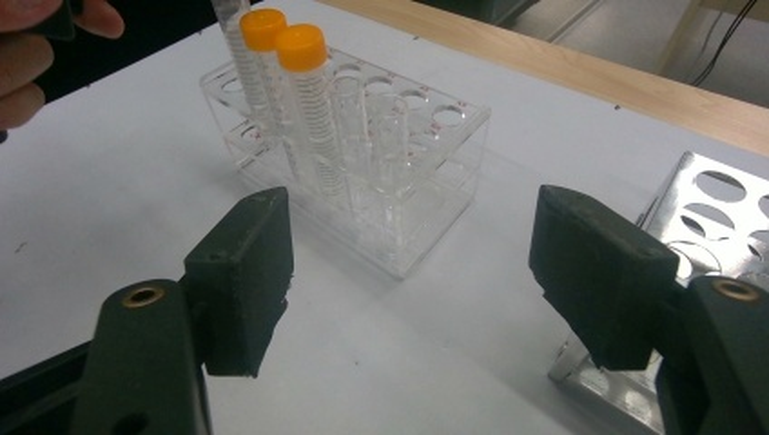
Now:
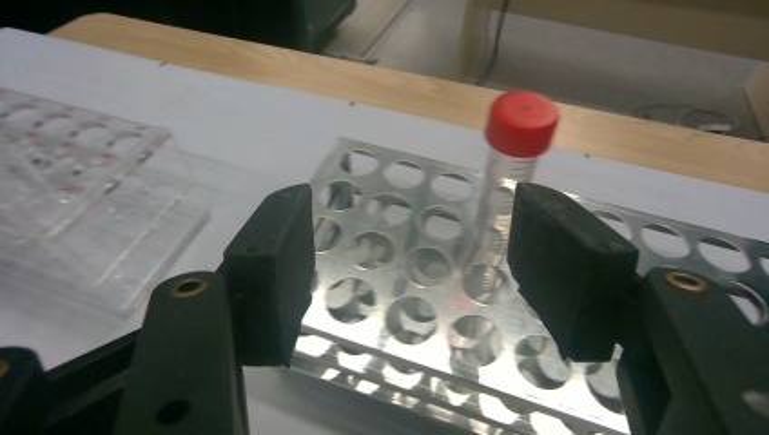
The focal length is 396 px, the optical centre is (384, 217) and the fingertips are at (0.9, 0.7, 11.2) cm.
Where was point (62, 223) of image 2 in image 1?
[405, 187]
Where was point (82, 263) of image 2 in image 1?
[401, 227]
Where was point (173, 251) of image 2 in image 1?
[442, 229]
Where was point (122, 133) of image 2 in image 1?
[443, 106]
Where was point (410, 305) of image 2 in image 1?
out of view
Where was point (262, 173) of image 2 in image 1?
[523, 165]
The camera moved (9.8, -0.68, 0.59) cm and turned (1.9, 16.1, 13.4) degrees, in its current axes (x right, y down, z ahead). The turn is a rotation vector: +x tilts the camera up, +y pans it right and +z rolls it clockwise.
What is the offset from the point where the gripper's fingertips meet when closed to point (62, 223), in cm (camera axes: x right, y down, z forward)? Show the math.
Same point in image 1: (405, 187)
Lens distortion: small
Corrected for the turn = (405, 187) rotated by (-1.9, -16.1, -13.4) degrees = (287, 209)
Parallax in x = 287 − 62 = 225 px
Pixels from centre = 287 − 384 = -97 px
Depth = (focal length × move right − pixels from centre × move ahead) / parallax = (396 × 9.8 − (-97) × 0.59) / 225 = (3880.8 − (-57.23)) / 225 = 3938.03 / 225 = 17.5 cm
Right of the camera ≈ -14.4 cm
Down from the camera ≈ 0.3 cm
Offset = (right, down, depth) − fingertips = (-14.4, 0.3, 17.5) − (0.9, 0.7, 11.2) = (-15.3, -0.4, 6.3) cm
Is that point where the fingertips would close? no
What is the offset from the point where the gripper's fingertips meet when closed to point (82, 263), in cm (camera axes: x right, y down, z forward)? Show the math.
Same point in image 1: (401, 227)
Lens distortion: small
Corrected for the turn = (401, 227) rotated by (-1.9, -16.1, -13.4) degrees = (292, 250)
Parallax in x = 292 − 82 = 210 px
Pixels from centre = 292 − 384 = -92 px
Depth = (focal length × move right − pixels from centre × move ahead) / parallax = (396 × 9.8 − (-92) × 0.59) / 210 = (3880.8 − (-54.28)) / 210 = 3935.08 / 210 = 18.7 cm
Right of the camera = (x − centre x) × depth / focal length = (82 − 384) × 18.7 / 396 = -14.3 cm
Down from the camera = (y − centre y) × depth / focal length = (263 − 217) × 18.7 / 396 = 2.2 cm
Offset = (right, down, depth) − fingertips = (-14.3, 2.2, 18.7) − (0.9, 0.7, 11.2) = (-15.2, 1.5, 7.5) cm
Is that point where the fingertips would close? no
